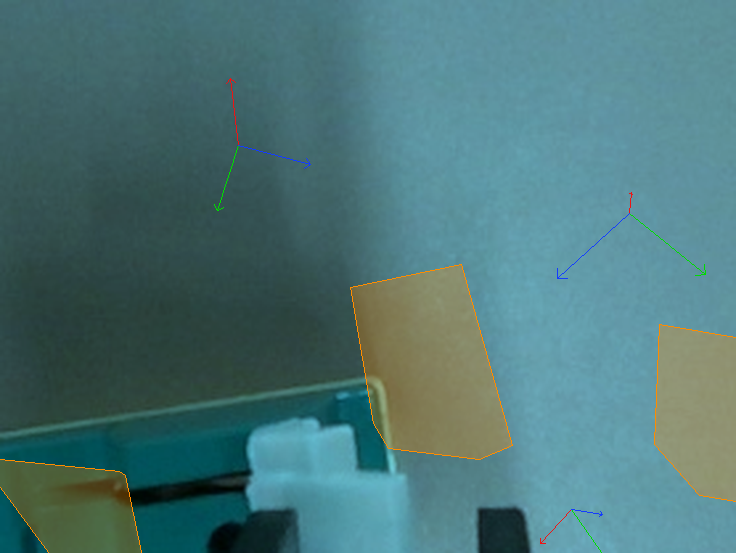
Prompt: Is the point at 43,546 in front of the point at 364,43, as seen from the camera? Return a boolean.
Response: true

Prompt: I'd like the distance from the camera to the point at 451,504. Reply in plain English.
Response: Along the camera's viewing axis, the point at 451,504 is 0.228 m out.

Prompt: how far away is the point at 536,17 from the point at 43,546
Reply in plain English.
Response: The vector from the point at 43,546 to the point at 536,17 has a length of 0.150 m.

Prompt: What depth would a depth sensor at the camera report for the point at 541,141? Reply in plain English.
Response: The point at 541,141 is at a depth of 0.229 m.

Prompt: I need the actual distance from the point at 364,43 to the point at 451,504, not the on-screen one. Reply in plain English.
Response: Straight-line distance, the point at 364,43 to the point at 451,504: 0.104 m.

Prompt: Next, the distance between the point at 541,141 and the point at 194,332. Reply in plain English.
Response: The point at 194,332 lies at a distance from the point at 541,141 of about 0.088 m.

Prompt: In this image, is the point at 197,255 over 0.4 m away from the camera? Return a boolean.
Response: false

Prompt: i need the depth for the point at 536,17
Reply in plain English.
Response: The point at 536,17 lies at roughly 0.229 m from the camera.

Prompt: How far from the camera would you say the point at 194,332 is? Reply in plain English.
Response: The point at 194,332 has a depth from the camera of 0.227 m.

